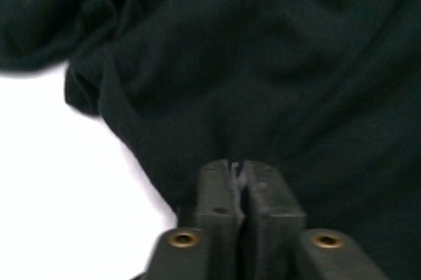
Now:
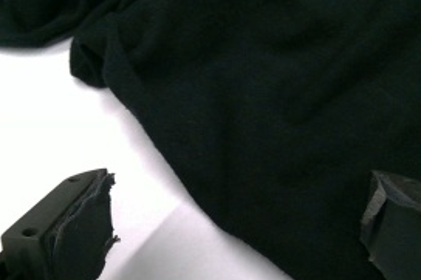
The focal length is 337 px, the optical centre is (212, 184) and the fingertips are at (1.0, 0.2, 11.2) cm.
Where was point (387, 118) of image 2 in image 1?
[381, 155]
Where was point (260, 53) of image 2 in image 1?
[261, 83]
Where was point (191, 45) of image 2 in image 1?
[190, 74]
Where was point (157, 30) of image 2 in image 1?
[154, 61]
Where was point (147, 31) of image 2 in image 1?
[144, 62]
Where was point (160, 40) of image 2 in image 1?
[157, 72]
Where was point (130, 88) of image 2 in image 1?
[127, 124]
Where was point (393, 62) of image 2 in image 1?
[394, 96]
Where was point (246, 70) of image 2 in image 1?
[247, 101]
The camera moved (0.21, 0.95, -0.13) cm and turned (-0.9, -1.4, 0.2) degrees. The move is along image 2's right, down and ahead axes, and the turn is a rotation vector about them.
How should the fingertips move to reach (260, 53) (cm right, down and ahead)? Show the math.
Same point in image 1: (261, 83)
Lens distortion: small
Without the rotation = (261, 83) rotated by (0.9, 1.4, -0.2) degrees = (269, 77)
Parallax in y = 77 − 53 = 24 px
Pixels from centre = 77 − 184 = -107 px
Depth = (focal length × move down − pixels from centre × move ahead) / parallax = (337 × 0.95 − (-107) × (-0.13)) / 24 = (320.15 − 13.91) / 24 = 306.24 / 24 = 12.8 cm
Right of the camera = (x − centre x) × depth / focal length = (260 − 212) × 12.8 / 337 = 1.8 cm
Down from the camera = (y − centre y) × depth / focal length = (53 − 184) × 12.8 / 337 = -5.0 cm
Offset = (right, down, depth) − fingertips = (1.8, -5.0, 12.8) − (1.0, 0.2, 11.2) = (0.8, -5.2, 1.6) cm
If I closed now, would that point be between the fingertips? no
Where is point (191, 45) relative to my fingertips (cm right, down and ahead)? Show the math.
Same point in image 1: (190, 74)
Lens distortion: small
Without the rotation = (190, 74) rotated by (0.9, 1.4, -0.2) degrees = (198, 68)
Parallax in y = 68 − 45 = 23 px
Pixels from centre = 68 − 184 = -116 px
Depth = (focal length × move down − pixels from centre × move ahead) / parallax = (337 × 0.95 − (-116) × (-0.13)) / 23 = (320.15 − 15.08) / 23 = 305.07 / 23 = 13.3 cm
Right of the camera = (x − centre x) × depth / focal length = (191 − 212) × 13.3 / 337 = -0.8 cm
Down from the camera = (y − centre y) × depth / focal length = (45 − 184) × 13.3 / 337 = -5.5 cm
Offset = (right, down, depth) − fingertips = (-0.8, -5.5, 13.3) − (1.0, 0.2, 11.2) = (-1.8, -5.7, 2.1) cm
If I closed now, would that point be between the fingertips? no
